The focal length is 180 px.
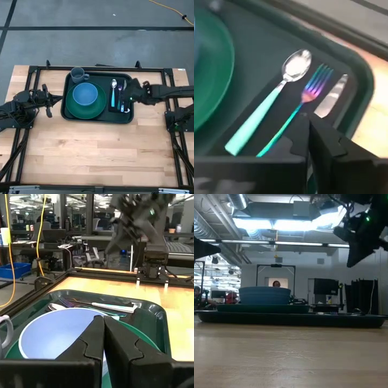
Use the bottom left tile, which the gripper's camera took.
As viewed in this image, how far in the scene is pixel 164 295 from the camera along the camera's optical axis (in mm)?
623

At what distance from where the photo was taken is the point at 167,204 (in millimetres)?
417

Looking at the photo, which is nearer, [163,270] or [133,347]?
[133,347]

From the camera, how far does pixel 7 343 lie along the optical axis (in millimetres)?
308

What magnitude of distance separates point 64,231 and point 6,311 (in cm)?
181.1

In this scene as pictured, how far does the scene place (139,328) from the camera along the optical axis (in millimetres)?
426

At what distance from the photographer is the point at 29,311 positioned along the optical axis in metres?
0.460

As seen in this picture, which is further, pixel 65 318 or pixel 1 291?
pixel 1 291

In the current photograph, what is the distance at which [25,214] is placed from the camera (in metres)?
3.467

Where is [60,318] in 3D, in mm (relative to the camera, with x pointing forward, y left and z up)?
(318, 69, -50)

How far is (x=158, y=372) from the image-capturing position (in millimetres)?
40

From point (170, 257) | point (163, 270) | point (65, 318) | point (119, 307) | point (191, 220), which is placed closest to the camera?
point (65, 318)

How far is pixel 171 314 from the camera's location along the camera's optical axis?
50.1 centimetres

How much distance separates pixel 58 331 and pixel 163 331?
0.765 feet

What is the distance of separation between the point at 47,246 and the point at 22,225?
2004mm

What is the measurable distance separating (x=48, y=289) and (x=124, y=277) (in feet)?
1.081

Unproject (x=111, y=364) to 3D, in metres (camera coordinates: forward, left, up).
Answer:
(0.085, -0.007, -0.036)

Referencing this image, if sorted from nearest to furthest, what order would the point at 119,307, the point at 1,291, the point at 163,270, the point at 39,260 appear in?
the point at 119,307 → the point at 163,270 → the point at 39,260 → the point at 1,291

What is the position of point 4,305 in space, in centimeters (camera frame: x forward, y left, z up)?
(207.4, 115.6, -17.8)

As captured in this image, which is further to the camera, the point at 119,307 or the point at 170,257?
the point at 170,257

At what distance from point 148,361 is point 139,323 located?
0.406m

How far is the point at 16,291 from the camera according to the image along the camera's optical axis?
8.095ft

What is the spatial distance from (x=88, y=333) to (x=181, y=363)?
4.7 cm
